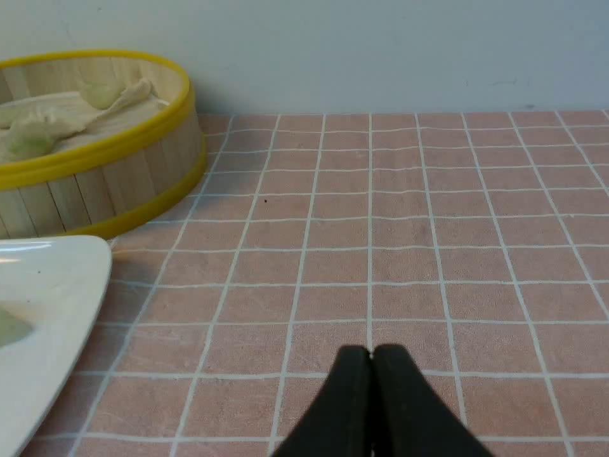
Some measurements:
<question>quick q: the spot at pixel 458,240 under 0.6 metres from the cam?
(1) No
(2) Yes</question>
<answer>(2) Yes</answer>
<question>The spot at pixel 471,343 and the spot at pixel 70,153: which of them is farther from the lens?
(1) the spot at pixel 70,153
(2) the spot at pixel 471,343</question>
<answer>(1) the spot at pixel 70,153</answer>
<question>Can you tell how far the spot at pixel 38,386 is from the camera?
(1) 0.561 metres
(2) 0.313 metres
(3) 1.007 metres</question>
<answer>(2) 0.313 metres</answer>
